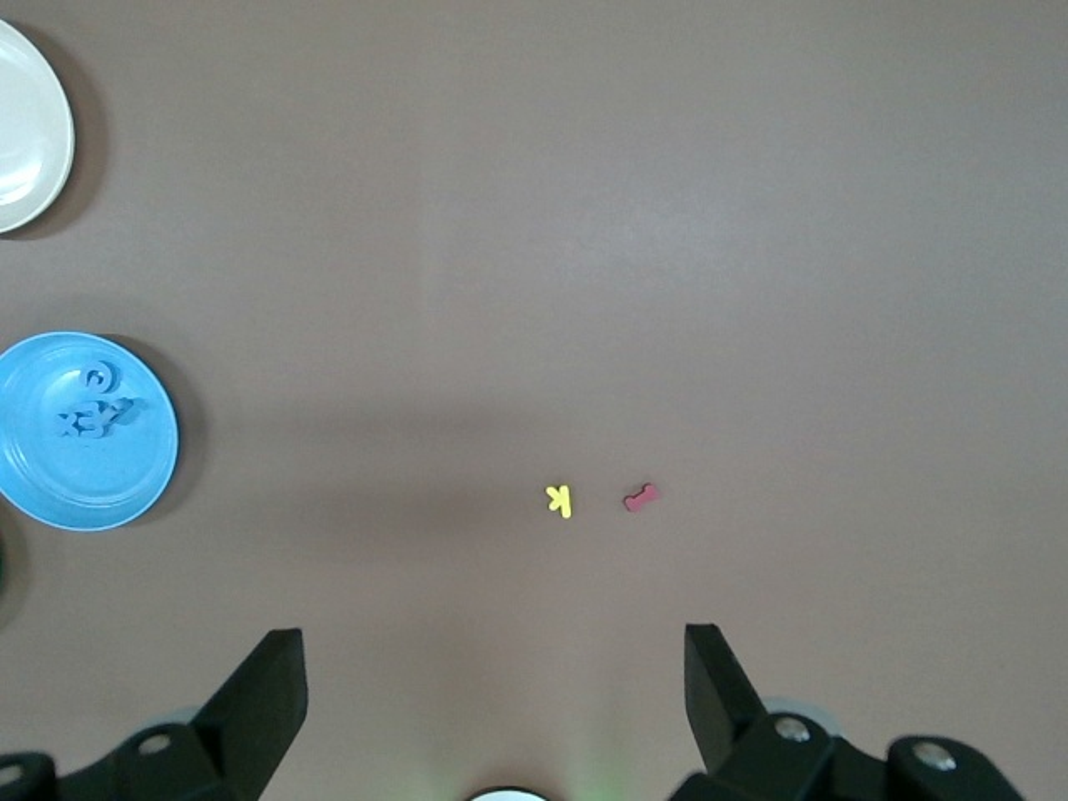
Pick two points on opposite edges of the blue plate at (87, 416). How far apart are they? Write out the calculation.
Actual size ≈ 19.6 cm
Edge pixels: (89, 334), (89, 529)
Size in the image = 529 − 334 = 195 px
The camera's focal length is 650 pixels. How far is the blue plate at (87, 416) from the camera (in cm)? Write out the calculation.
Distance = focal length × actual size ÷ size in the image = 650 × 19.6 ÷ 195 = 65.3 cm
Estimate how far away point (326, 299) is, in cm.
62.8
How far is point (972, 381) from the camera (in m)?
0.633
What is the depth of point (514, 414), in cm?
64.3
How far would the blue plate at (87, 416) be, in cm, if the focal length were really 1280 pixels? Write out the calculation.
Distance = focal length × actual size ÷ size in the image = 1280 × 19.6 ÷ 195 = 128.7 cm
